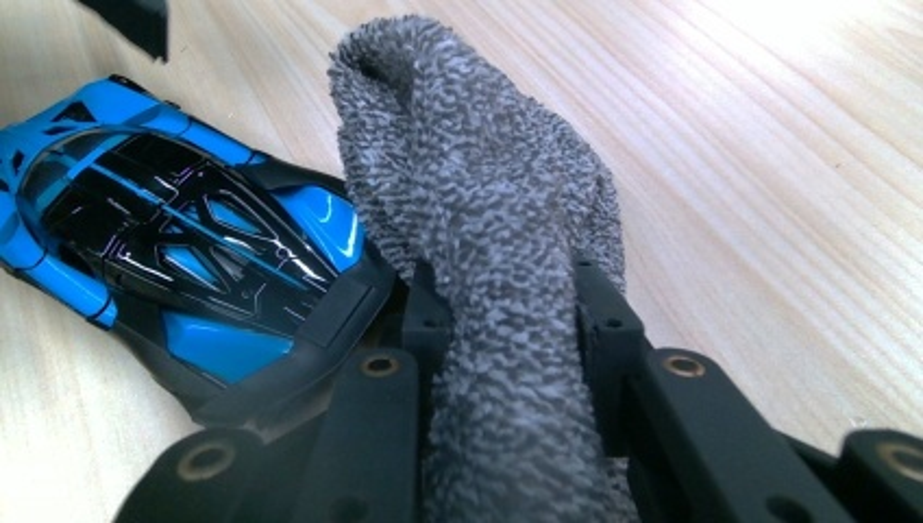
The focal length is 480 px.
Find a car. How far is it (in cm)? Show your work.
Location: (190, 238)
Edges: (107, 327), (250, 148)
Apparent size = √((250 - 107)² + (327 - 148)²) = 229 px
True size ≈ 6.0 cm
Distance = focal length × true size / apparent size = 480 × 6.0 / 229 = 12.6 cm
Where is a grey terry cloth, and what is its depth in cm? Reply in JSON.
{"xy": [482, 190], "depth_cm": 8.8}
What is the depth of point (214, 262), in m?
0.125
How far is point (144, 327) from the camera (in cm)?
11.9
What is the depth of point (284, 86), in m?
0.185
